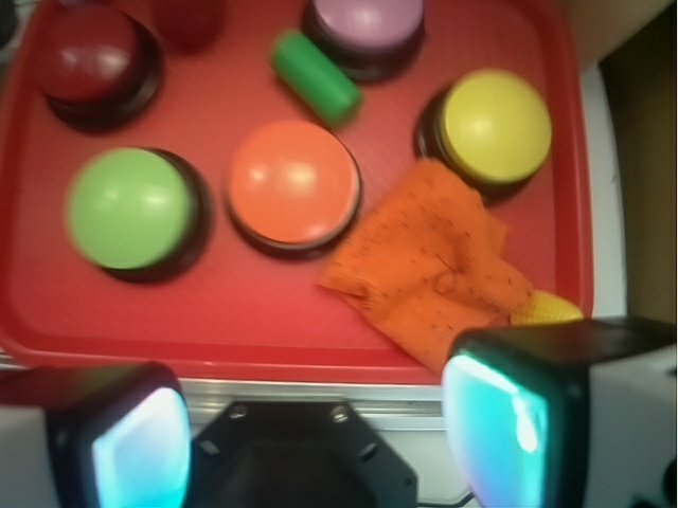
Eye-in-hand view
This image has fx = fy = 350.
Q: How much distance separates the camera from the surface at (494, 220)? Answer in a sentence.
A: It's about 22.9 cm away.
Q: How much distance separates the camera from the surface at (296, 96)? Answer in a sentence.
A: It's about 24.0 cm away.
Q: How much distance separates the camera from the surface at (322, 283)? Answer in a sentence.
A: It's about 21.8 cm away.
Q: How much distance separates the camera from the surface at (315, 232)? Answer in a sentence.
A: It's about 20.3 cm away.
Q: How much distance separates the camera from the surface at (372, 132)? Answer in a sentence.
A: It's about 23.8 cm away.
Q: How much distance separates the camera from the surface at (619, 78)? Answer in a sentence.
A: It's about 23.5 cm away.
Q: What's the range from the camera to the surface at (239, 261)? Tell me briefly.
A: 23.0 cm from the camera.
